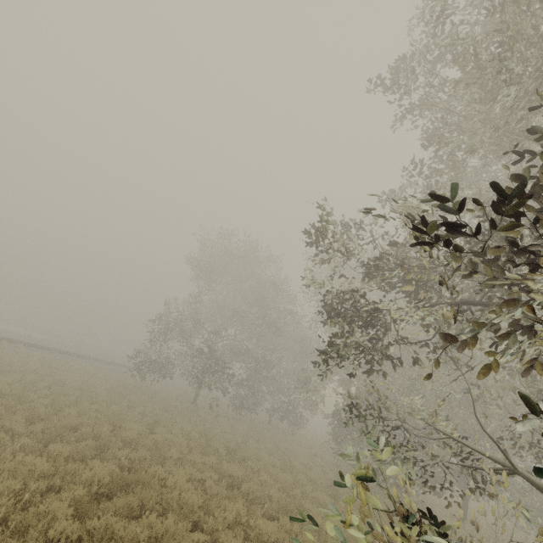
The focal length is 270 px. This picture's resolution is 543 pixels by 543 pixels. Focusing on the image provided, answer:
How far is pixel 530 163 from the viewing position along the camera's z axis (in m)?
9.16

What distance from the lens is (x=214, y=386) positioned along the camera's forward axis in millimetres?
19719

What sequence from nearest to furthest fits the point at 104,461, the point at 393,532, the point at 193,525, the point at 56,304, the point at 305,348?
the point at 393,532 < the point at 193,525 < the point at 104,461 < the point at 305,348 < the point at 56,304

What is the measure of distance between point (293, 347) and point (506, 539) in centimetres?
1784

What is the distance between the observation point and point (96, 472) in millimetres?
6656

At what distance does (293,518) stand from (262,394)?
25.4 meters

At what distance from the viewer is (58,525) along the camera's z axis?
477 centimetres

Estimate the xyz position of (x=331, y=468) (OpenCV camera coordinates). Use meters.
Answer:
(3.80, 12.52, 17.23)

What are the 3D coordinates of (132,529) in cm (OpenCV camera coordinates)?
(-255, 474, 498)

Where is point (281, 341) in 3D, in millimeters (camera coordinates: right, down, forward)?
(1002, 7187, 27875)

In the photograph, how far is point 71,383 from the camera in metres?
16.5

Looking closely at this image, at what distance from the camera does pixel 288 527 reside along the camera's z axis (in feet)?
24.8

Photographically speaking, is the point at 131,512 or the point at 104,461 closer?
the point at 131,512

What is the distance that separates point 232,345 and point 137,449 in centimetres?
1838

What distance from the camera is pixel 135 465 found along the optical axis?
8398 millimetres

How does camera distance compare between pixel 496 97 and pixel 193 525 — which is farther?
pixel 193 525

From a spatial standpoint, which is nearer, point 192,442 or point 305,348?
point 192,442

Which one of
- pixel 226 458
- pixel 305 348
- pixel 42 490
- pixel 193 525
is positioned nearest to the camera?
pixel 42 490

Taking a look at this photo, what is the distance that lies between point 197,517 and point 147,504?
1.40m

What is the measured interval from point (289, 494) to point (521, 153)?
513 inches
